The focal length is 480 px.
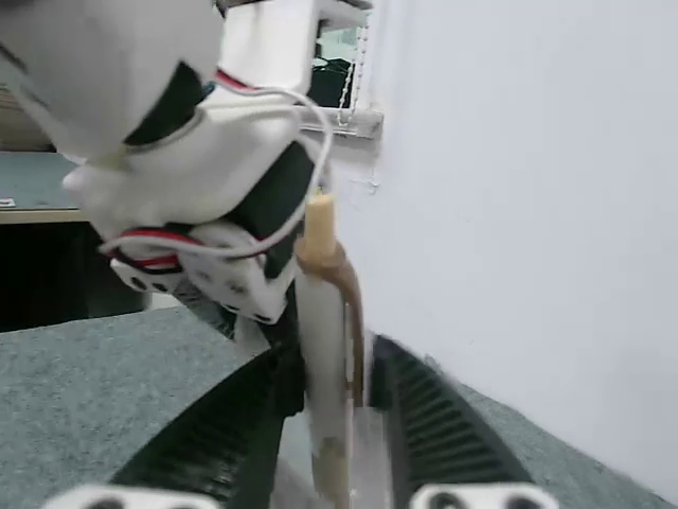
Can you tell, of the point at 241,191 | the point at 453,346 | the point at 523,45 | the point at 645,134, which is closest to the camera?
the point at 241,191

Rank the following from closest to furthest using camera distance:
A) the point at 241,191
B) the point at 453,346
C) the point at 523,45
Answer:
the point at 241,191, the point at 523,45, the point at 453,346

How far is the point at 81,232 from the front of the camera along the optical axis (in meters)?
1.096

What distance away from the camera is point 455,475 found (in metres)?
0.081

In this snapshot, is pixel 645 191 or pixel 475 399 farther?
pixel 475 399

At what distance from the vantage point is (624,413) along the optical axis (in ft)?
1.336

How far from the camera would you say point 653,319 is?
1.269ft

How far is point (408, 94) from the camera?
1.812 feet

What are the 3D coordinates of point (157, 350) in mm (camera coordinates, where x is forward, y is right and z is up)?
(501, -201, -99)

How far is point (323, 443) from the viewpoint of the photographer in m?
0.128

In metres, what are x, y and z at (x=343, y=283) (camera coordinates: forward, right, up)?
(0.111, -0.001, -0.007)

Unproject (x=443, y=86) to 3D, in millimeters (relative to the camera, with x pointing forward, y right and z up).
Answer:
(519, 102, 183)

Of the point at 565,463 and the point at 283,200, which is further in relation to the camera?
the point at 565,463

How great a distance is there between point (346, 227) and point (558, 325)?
29.7 cm

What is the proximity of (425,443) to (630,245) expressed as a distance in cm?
37.8

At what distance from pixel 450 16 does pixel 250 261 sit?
483 millimetres

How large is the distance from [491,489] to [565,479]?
14.73 inches

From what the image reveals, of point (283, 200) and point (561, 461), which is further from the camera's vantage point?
point (561, 461)

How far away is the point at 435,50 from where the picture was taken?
52.4 cm

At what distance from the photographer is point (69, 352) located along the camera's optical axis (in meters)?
0.474

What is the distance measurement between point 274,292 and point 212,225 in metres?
0.026

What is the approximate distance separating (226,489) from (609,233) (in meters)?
0.412

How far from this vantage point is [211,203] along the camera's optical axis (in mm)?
113
